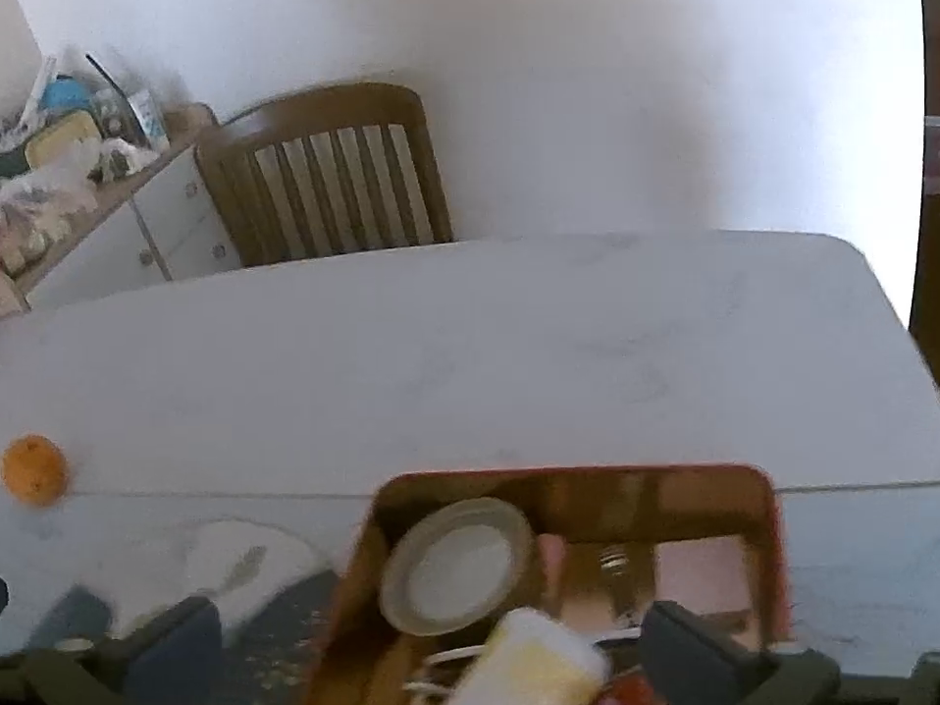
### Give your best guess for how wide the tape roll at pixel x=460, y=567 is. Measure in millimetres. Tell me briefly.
Around 78 millimeters, I'd say.

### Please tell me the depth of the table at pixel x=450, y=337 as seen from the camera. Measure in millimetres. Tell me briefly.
Around 529 millimeters.

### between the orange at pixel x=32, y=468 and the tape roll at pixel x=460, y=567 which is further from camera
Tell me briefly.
The orange, I'd say.

